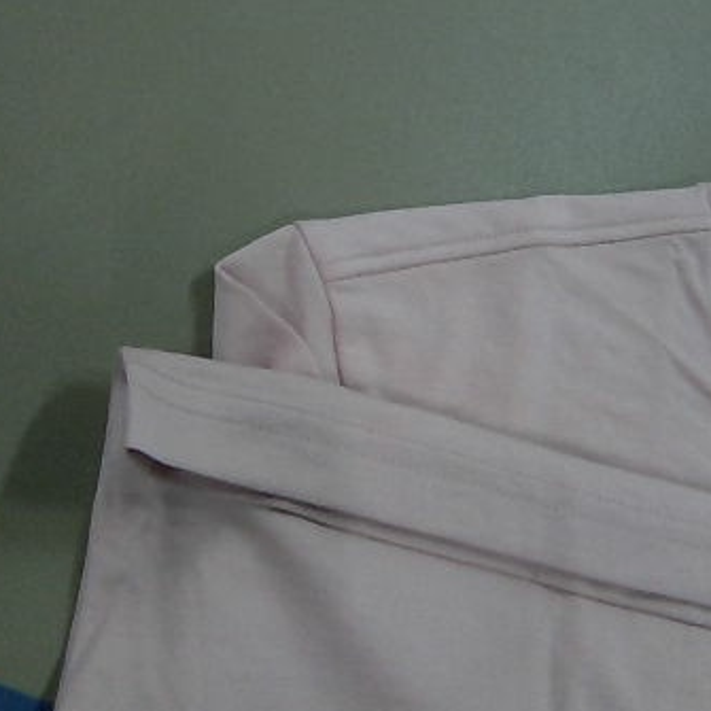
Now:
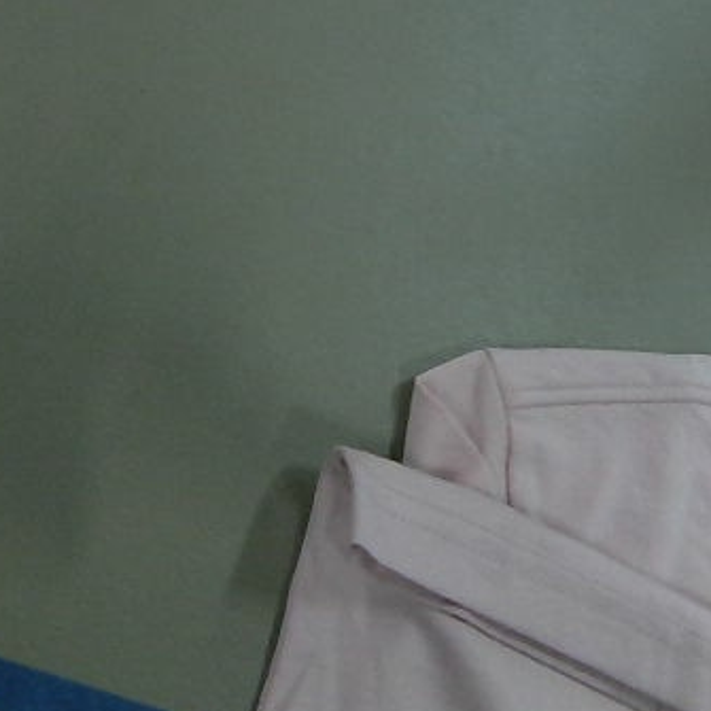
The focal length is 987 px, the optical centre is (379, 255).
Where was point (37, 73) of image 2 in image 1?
[139, 113]
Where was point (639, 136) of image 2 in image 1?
out of view
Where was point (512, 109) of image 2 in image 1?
[610, 152]
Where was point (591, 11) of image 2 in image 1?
[688, 53]
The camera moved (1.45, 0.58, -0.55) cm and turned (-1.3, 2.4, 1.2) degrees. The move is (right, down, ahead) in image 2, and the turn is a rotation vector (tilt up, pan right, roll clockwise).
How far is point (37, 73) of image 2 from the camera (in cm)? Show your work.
In image 1: (139, 113)
Lens distortion: small
Corrected for the turn = (139, 113) rotated by (1.3, -2.4, -1.2) degrees = (91, 94)
Parallax in x = 91 - 37 = 54 px
Pixels from centre = 91 - 379 = -288 px
Depth = (focal length * move right - pixels from centre * move ahead) / parallax = (987 * 1.45 - (-288) * (-0.55)) / 54 = (1431.15 - 158.4) / 54 = 1272.75 / 54 = 23.6 cm
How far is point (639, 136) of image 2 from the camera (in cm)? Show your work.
In image 1: out of view, so can't triangulate
Depth ~ 31.1 cm
